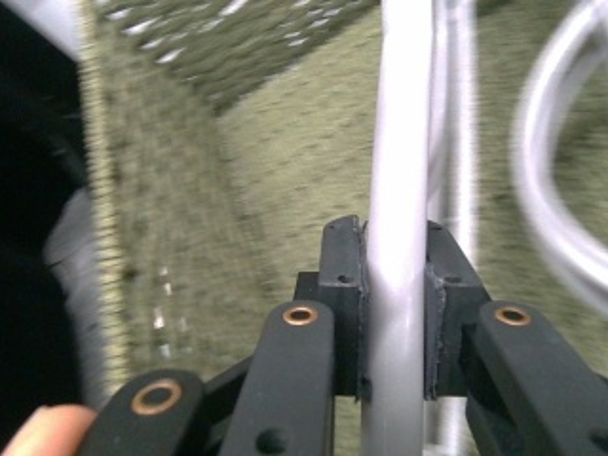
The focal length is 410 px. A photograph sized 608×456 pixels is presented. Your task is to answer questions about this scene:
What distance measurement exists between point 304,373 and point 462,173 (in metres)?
0.19

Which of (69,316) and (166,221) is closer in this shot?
(166,221)

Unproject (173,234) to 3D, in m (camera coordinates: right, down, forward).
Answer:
(-0.060, 0.003, 0.198)

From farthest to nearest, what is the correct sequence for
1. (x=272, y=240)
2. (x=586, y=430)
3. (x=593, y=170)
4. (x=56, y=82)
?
(x=56, y=82), (x=272, y=240), (x=593, y=170), (x=586, y=430)

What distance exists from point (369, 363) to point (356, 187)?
177 mm

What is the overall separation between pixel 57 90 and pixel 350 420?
118.5 centimetres

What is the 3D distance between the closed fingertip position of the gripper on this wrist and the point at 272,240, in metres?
0.16

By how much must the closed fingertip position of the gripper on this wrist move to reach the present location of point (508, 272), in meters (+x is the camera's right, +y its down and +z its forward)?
(0.080, 0.014, 0.079)

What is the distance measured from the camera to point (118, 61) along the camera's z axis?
0.24 metres

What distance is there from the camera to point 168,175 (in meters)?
0.22

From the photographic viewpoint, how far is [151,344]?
0.15 meters

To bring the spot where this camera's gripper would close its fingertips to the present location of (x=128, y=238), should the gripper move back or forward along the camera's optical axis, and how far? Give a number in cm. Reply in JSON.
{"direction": "forward", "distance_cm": 5.5}

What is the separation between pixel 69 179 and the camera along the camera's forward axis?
127.4 cm

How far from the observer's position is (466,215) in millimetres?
209

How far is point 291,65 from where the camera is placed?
0.31m

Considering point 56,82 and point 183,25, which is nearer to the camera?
point 183,25

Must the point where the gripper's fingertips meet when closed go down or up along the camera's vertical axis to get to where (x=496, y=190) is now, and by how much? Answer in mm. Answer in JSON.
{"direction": "up", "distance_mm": 27}

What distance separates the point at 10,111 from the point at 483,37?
1.07 m

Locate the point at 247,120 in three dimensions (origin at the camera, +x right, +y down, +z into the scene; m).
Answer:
(-0.042, -0.081, 0.316)

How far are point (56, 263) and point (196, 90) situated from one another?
1.21 m

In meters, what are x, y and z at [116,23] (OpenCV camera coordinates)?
(-0.112, -0.124, 0.258)

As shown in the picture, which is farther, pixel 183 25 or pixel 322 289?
pixel 183 25

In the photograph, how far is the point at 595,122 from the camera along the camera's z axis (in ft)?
0.64

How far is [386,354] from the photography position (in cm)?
8.0

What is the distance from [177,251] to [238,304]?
0.04 metres

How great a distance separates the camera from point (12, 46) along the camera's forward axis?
3.279 feet

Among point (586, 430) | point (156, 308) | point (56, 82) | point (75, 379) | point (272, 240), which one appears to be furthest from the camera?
point (75, 379)
